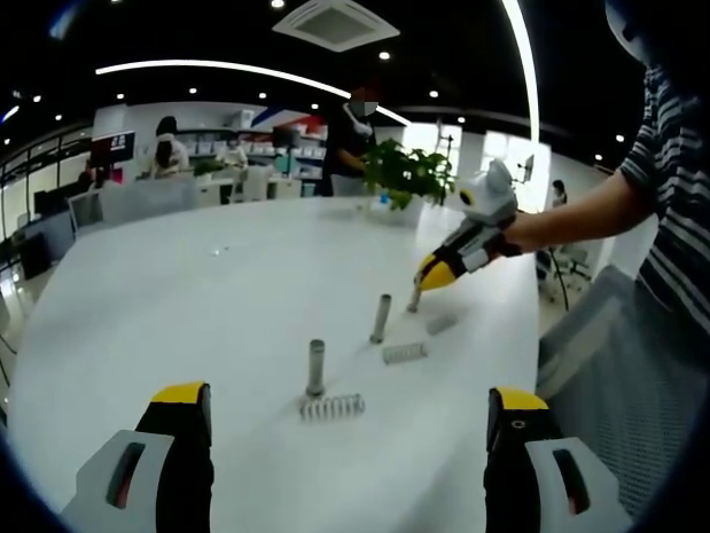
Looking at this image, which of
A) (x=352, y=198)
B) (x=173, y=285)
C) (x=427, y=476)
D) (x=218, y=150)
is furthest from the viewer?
(x=218, y=150)

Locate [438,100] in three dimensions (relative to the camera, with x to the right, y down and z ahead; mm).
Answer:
(1671, -3364, 3846)

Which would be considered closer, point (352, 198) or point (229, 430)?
point (229, 430)

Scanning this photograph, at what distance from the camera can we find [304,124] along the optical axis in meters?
4.687

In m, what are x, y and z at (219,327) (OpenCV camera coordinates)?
(-0.162, 0.071, 0.252)

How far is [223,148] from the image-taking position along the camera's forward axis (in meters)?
3.977

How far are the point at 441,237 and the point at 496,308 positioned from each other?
464mm

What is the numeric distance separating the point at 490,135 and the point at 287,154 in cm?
400.6

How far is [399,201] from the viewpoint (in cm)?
81.8

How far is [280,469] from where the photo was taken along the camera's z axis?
0.391ft

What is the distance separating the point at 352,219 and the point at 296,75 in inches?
172.67

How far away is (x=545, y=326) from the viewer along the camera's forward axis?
177.2 centimetres

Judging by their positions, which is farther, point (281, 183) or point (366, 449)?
point (281, 183)

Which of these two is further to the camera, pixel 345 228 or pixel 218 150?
pixel 218 150

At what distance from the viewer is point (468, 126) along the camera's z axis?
4126 millimetres

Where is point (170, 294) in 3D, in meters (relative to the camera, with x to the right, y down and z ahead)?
(-0.284, 0.039, 0.294)

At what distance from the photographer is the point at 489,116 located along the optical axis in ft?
11.245

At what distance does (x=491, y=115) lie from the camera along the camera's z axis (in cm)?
335.6

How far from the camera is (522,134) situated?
3.434 metres

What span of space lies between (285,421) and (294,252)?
1.262 feet

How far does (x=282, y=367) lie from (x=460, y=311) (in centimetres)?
27.7

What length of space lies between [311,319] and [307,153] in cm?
511.8

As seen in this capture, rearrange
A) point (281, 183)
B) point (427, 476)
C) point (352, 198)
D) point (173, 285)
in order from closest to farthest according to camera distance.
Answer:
1. point (427, 476)
2. point (173, 285)
3. point (352, 198)
4. point (281, 183)
